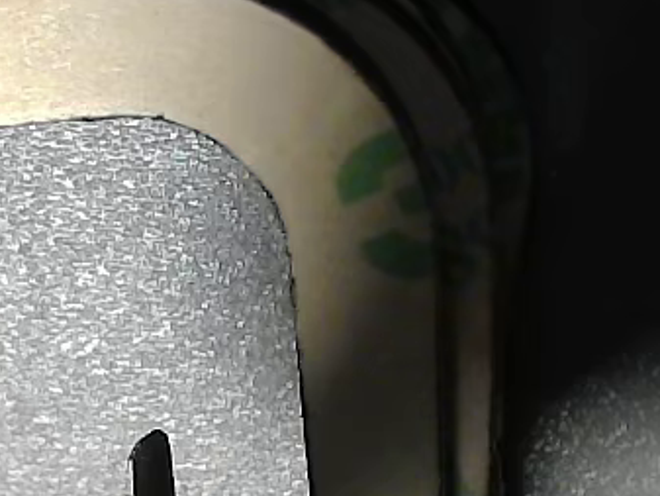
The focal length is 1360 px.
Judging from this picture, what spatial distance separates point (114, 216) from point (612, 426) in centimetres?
5.7

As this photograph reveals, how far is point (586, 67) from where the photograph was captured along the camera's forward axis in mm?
122

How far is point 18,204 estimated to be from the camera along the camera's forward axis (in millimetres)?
133

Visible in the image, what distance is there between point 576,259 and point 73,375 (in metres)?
0.054

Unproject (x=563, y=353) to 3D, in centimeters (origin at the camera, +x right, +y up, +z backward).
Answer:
(2.4, -1.1, -13.7)

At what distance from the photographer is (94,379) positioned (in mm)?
143

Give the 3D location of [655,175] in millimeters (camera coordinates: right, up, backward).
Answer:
(31, 7, -127)

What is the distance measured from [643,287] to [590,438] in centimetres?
1.9

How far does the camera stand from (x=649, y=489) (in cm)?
14.5

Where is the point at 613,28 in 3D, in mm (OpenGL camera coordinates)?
(26, 20, -120)

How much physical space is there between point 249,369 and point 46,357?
2.2cm

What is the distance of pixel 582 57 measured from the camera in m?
0.121

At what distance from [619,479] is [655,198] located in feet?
0.114

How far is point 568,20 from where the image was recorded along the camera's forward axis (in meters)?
0.120

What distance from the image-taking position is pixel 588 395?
0.459ft

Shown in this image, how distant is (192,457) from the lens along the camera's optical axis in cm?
14.7

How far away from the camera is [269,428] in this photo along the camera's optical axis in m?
0.144
